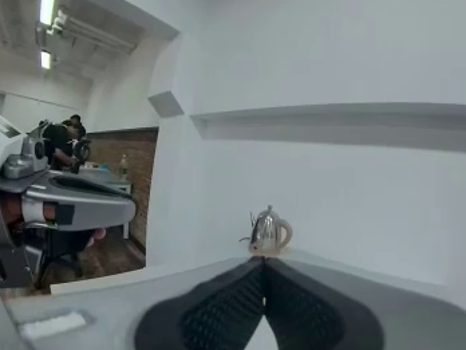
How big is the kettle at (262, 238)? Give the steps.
True size ≈ 20.8 cm
Edge pixels: (250, 251), (282, 218)
Apparent size = √((282 − 250)² + (251 − 218)²) = 46 px
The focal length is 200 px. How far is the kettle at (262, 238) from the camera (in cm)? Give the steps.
Depth = focal length × true size ÷ apparent size = 200 × 20.8 ÷ 46 = 90.4 cm
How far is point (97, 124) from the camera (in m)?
3.203
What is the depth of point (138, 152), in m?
2.047
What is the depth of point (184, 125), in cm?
126.8
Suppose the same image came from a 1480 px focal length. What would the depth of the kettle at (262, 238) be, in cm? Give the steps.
Depth = focal length × true size ÷ apparent size = 1480 × 20.8 ÷ 46 = 669.2 cm
